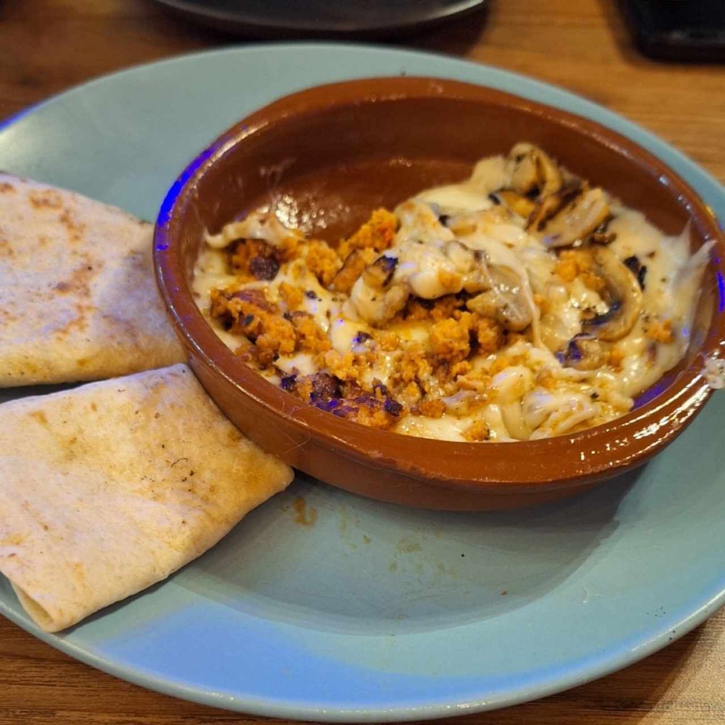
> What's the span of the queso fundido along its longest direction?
0.125 m
